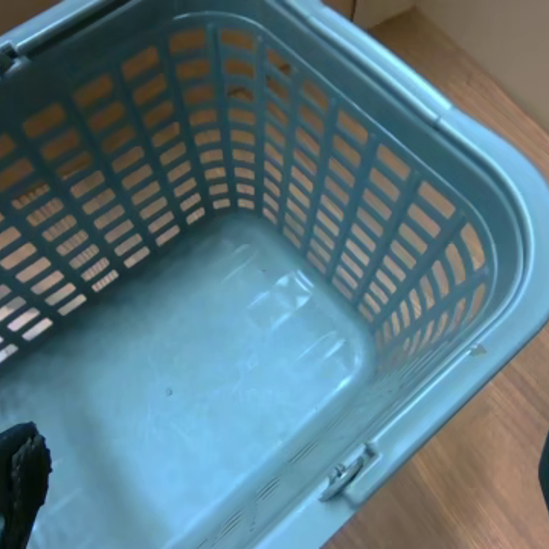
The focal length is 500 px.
forward gap from the gripper tips along the gripper's pointing direction to the grey plastic basket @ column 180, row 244 (inches): 15
side offset from the gripper to the grey plastic basket (inches): left: 5
